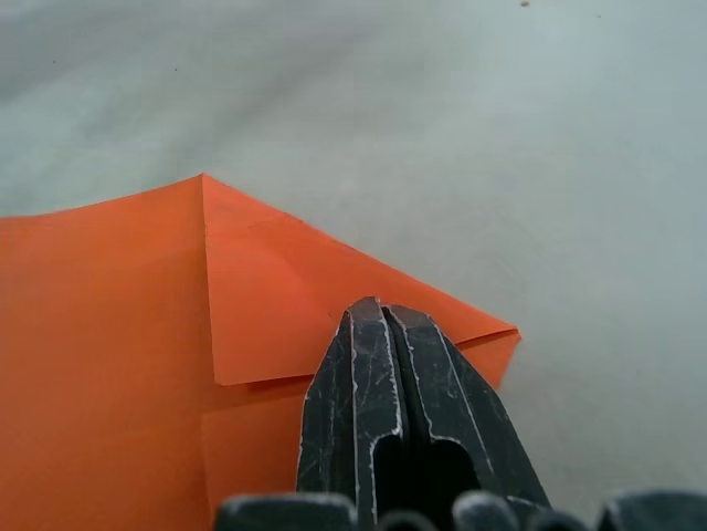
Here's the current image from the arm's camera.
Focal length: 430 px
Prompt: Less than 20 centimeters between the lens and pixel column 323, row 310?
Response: yes

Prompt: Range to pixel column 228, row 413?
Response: 9 centimeters

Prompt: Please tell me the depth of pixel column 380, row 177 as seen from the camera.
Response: 14 centimeters

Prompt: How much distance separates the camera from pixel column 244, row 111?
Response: 17 centimeters

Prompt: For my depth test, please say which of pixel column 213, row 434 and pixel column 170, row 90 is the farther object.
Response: pixel column 170, row 90

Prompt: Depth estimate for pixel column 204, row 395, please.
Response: 10 centimeters

